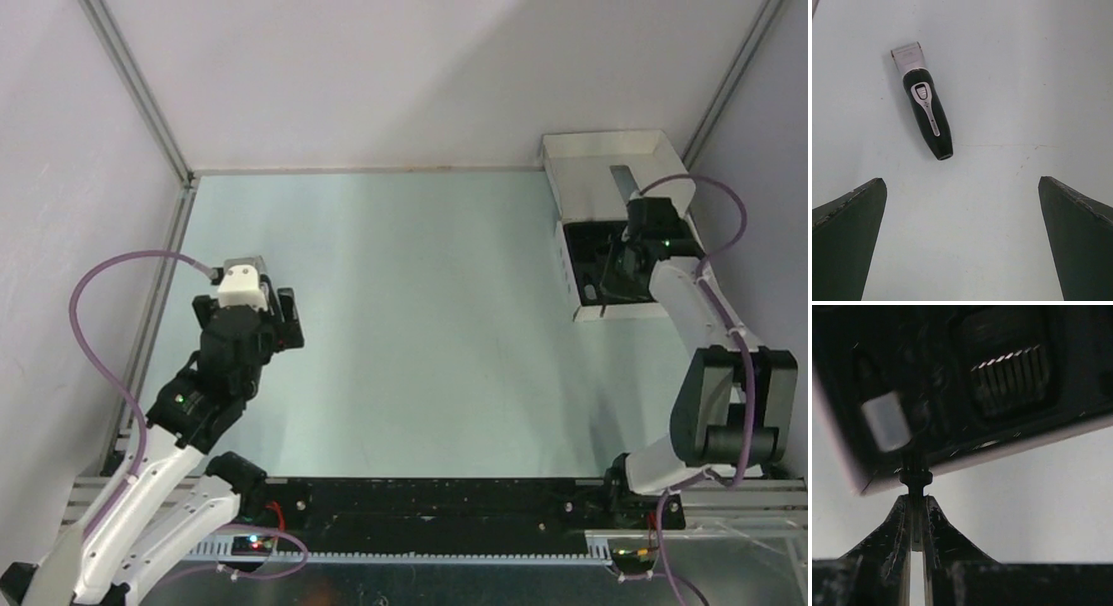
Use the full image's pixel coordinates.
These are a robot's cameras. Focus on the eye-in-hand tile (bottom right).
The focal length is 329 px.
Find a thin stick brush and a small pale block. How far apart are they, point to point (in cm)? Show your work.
Thin stick brush: at (916, 479), depth ≈ 13.6 cm
Small pale block: at (885, 421), depth ≈ 18.7 cm
Gap across the image ≈ 3.5 cm
Depth gap = 18.7 - 13.6 = 5.1 cm
Distance = sqrt(gap across the image^2 + depth gap^2) = sqrt(3.5^2 + 5.1^2) = 6.2 cm
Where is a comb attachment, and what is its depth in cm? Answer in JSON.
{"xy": [1008, 375], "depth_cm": 17.8}
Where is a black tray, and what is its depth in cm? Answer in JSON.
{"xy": [1080, 394], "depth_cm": 17.5}
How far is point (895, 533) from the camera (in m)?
0.096
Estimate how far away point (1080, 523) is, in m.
0.254
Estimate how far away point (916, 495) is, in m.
0.138
